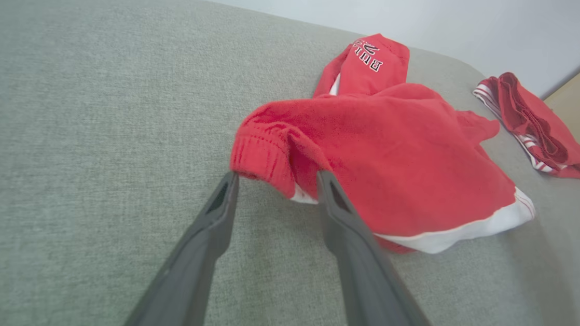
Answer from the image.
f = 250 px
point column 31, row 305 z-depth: 4 inches.
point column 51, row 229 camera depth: 4 inches.
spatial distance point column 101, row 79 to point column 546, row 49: 49 inches.
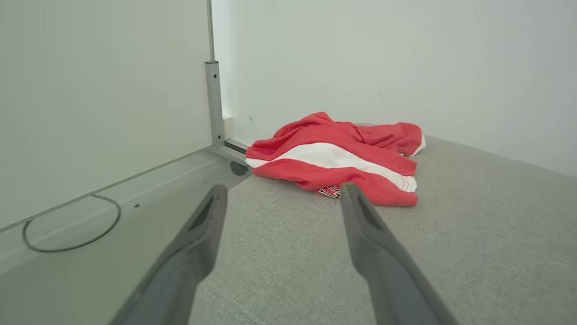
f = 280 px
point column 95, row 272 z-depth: 23 inches.
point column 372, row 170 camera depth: 14 inches.
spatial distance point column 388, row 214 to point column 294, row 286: 5 inches.
